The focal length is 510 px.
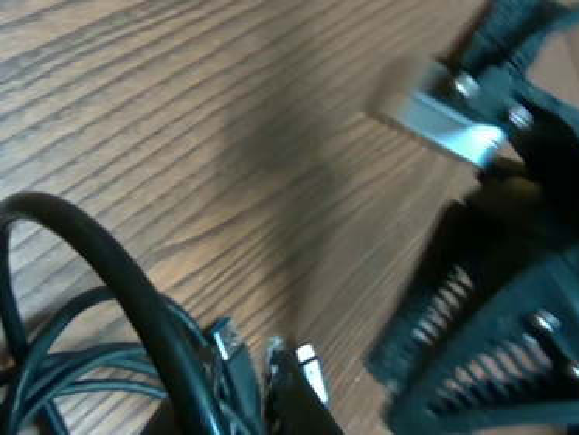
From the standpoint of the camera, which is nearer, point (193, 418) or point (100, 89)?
point (193, 418)

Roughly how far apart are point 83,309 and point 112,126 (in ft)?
0.21

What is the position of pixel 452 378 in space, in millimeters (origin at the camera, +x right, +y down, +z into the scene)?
(54, 53, 175)

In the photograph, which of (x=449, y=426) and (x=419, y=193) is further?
(x=419, y=193)

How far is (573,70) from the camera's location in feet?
2.54

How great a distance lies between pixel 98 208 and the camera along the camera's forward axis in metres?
0.17

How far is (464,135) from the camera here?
0.521 ft

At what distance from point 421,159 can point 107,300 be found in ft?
0.84

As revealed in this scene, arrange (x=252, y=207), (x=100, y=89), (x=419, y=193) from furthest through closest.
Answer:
(x=419, y=193) > (x=252, y=207) > (x=100, y=89)

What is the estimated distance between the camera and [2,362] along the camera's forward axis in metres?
0.14

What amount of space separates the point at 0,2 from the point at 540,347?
0.672ft

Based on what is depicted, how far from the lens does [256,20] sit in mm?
247

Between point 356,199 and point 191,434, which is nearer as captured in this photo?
point 191,434

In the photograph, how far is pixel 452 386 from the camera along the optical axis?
0.18m

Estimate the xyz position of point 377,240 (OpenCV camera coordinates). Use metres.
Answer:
(0.051, 0.013, 0.302)

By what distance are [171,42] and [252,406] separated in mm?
149

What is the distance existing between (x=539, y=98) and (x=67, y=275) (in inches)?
6.16

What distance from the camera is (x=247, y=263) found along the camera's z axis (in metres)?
0.22

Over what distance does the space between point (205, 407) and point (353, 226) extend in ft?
0.74

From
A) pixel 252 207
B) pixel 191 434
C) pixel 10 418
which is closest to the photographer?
pixel 191 434

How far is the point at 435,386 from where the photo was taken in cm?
17.6

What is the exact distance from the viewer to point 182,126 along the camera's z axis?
20.2cm

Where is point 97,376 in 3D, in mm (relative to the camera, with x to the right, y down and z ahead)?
(-62, 51, 160)
